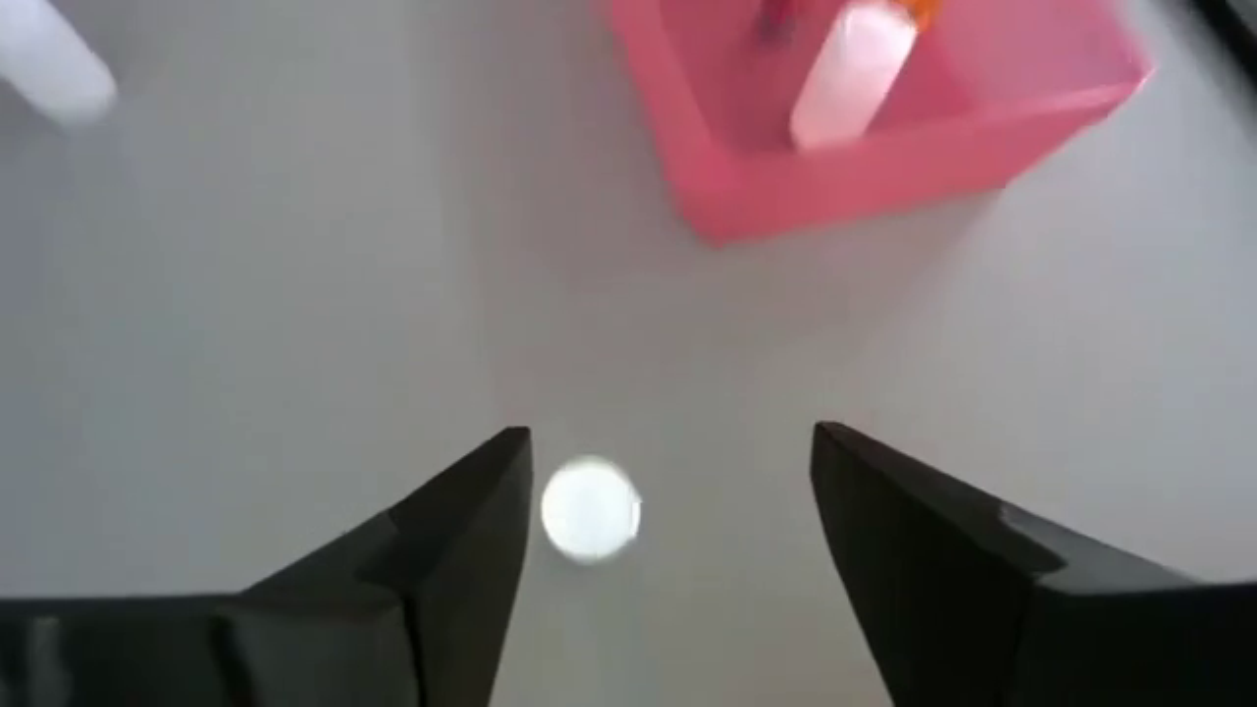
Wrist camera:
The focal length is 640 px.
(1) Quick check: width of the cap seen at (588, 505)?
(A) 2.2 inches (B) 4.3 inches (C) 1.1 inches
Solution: C
